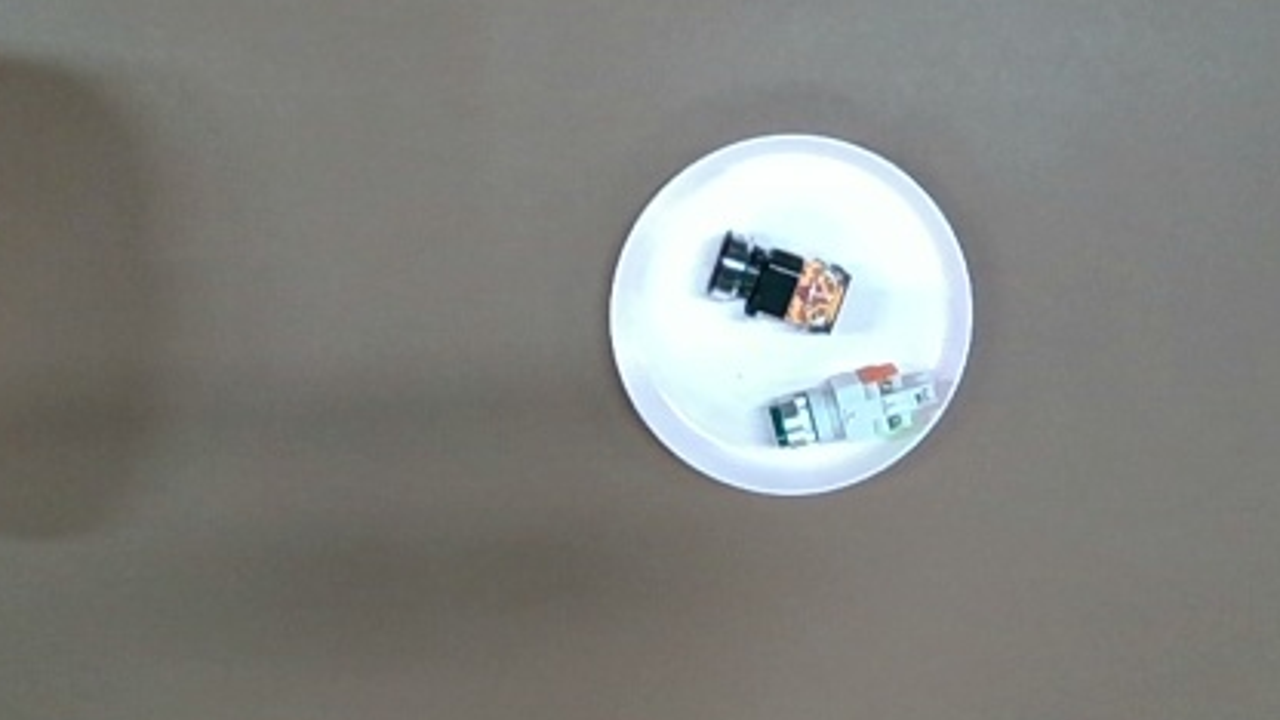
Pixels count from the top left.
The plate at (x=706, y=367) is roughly 18.5cm across.
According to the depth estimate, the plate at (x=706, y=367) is 62.7cm from the camera.
